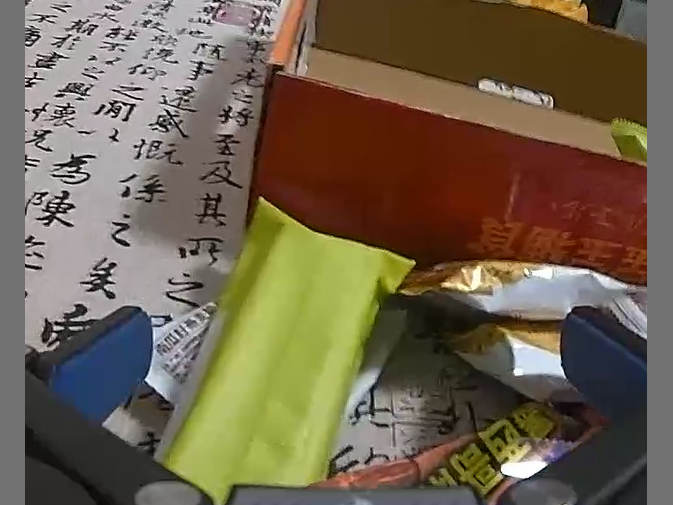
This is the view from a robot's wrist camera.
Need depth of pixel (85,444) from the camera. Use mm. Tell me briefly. I'd say 74 millimetres.
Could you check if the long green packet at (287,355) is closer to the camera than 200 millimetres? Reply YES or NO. YES
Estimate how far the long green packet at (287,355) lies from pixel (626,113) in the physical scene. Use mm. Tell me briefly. About 387 millimetres.
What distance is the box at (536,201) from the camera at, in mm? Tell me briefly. Looks like 232 millimetres.
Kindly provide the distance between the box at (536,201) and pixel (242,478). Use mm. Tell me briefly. They're about 152 millimetres apart.
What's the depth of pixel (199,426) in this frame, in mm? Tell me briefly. The depth is 143 millimetres.
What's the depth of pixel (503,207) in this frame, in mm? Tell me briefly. 235 millimetres from the camera.
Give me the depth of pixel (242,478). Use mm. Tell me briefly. Around 136 millimetres.
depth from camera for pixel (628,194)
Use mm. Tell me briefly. About 228 millimetres.
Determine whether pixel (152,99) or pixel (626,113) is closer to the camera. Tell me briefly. Pixel (152,99), by the look of it.
